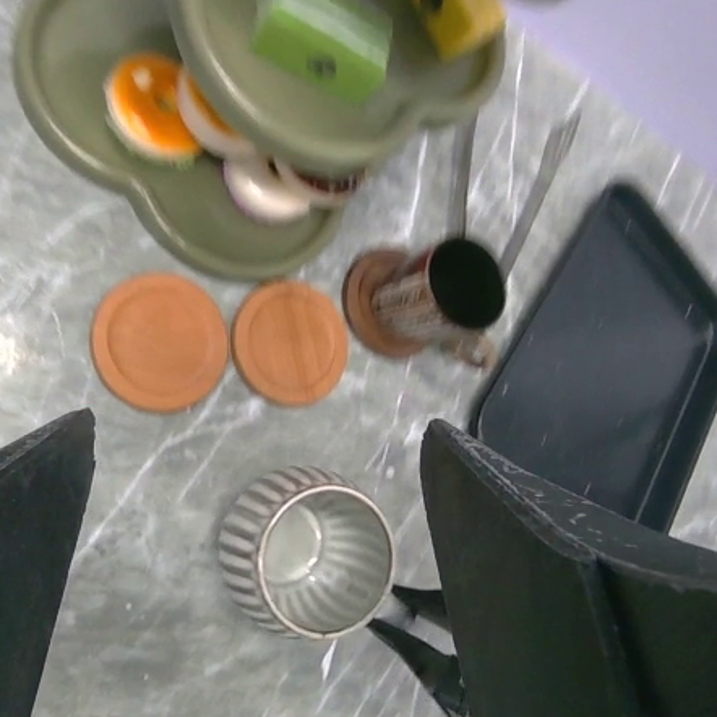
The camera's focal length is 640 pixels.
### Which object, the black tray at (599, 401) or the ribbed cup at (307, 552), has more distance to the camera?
the black tray

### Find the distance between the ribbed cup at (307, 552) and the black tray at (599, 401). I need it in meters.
about 0.330 meters

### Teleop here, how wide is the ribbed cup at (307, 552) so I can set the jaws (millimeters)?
about 108 millimeters

